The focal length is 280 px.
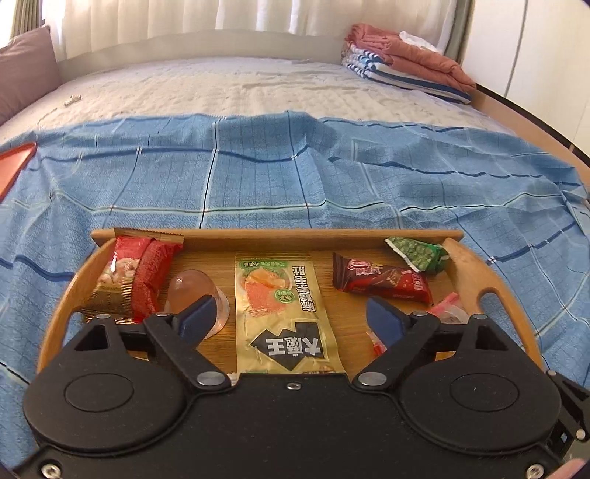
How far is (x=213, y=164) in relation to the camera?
323 millimetres

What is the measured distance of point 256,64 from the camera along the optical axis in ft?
3.179

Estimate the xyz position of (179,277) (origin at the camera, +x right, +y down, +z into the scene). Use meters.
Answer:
(-0.074, 0.029, 0.166)

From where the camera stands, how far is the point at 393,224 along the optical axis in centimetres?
28.7

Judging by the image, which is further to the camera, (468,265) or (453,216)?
(453,216)

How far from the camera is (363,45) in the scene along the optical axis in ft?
3.329

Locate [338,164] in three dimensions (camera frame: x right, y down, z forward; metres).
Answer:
(0.058, -0.089, 0.350)

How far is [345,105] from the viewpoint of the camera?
64.1 centimetres

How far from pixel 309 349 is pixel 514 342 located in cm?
12.1

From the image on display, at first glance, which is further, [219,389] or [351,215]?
[351,215]

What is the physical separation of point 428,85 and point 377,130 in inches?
27.84

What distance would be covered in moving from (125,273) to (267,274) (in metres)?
0.108

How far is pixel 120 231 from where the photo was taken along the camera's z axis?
197 mm

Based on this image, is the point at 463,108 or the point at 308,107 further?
the point at 463,108

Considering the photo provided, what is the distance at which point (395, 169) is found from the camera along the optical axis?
0.346 m

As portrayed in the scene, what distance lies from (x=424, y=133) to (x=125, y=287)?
590 mm

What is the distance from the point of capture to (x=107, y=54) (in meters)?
0.914

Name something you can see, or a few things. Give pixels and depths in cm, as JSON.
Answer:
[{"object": "yellow snack pouch", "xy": [281, 313], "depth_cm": 18.3}, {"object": "wooden tray", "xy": [276, 234], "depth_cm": 23.0}]
